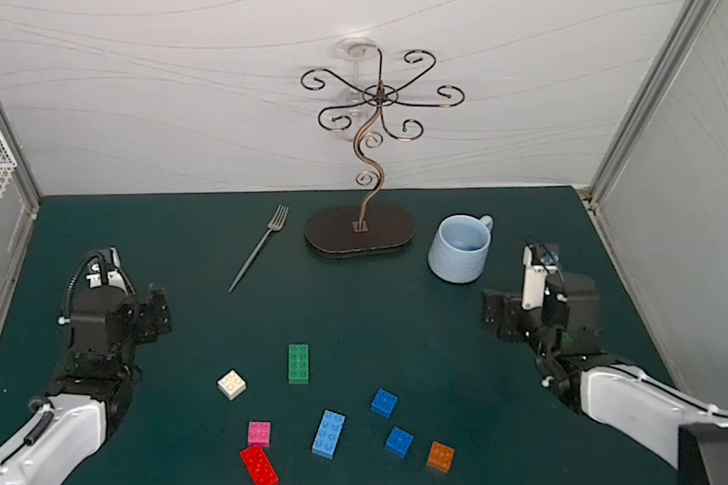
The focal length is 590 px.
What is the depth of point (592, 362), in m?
0.687
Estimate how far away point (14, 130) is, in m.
1.129
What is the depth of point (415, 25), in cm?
97.8
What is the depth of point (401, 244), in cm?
111.4
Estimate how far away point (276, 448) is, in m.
0.904
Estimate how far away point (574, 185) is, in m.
1.283
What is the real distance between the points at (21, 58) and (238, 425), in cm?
71.7
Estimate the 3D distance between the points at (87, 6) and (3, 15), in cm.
14.4
